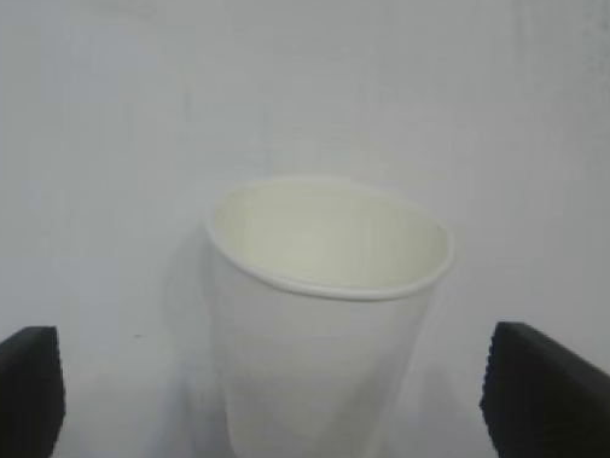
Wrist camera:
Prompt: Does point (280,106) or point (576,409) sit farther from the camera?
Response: Point (280,106).

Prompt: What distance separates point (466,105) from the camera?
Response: About 0.239 meters.

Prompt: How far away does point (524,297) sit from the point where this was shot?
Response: About 0.259 meters.

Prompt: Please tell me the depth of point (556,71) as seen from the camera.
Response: About 0.232 meters.

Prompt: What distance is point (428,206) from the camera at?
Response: About 0.252 meters.

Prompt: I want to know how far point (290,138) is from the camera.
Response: About 0.249 meters.

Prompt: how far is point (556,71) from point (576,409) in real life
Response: About 0.168 meters.

